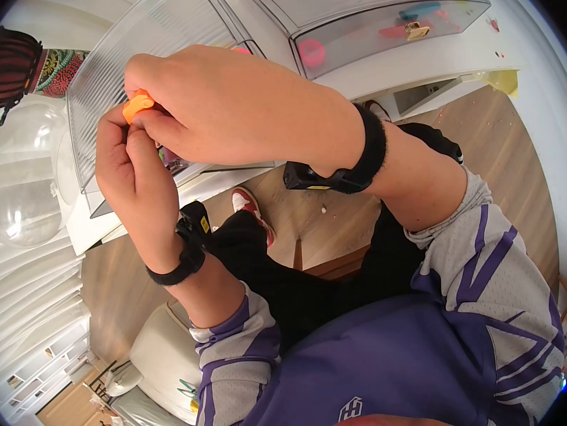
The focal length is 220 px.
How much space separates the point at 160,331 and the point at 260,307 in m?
0.77

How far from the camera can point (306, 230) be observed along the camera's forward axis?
102.6 cm

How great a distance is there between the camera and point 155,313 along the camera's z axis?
0.87 metres

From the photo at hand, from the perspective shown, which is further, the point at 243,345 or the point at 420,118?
the point at 420,118

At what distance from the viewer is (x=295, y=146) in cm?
13.2

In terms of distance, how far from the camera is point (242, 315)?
0.32 m

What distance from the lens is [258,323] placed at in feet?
1.06

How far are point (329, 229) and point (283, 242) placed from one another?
0.758 feet

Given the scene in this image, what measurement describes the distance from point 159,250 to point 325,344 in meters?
0.28

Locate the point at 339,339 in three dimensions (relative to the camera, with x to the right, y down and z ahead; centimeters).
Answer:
(8.8, 19.2, 28.8)

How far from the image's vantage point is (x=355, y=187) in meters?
0.17

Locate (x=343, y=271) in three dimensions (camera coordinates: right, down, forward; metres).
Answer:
(0.164, 0.157, 0.565)

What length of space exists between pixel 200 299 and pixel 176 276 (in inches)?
2.37

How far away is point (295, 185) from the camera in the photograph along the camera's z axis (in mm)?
207

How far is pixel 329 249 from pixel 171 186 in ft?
3.00

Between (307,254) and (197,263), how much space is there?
2.755ft

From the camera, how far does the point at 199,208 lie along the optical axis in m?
0.27

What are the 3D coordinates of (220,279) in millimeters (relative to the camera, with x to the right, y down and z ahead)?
(-89, 95, 291)

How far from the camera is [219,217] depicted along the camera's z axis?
1.09 meters
